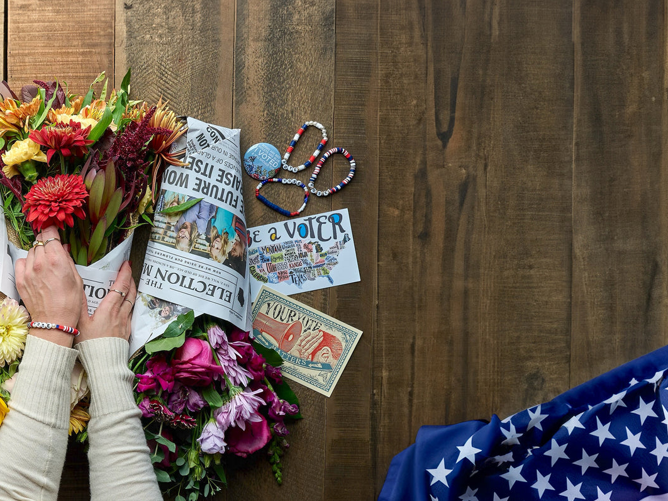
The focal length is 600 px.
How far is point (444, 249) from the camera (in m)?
0.861
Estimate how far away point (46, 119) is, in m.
0.761
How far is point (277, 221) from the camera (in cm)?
85.2
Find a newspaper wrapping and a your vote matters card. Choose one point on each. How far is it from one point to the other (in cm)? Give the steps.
Newspaper wrapping: at (197, 238), depth ~ 78.0 cm
Your vote matters card: at (304, 340), depth ~ 84.5 cm
Offset in the image plane ~ 19.7 cm
Depth offset = 84.5 - 78.0 = 6.5 cm
Distance = sqrt(offset in the image plane**2 + depth offset**2) = sqrt(19.7**2 + 6.5**2) = 20.7 cm
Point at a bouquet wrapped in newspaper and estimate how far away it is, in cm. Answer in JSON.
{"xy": [204, 327], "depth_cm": 78.1}
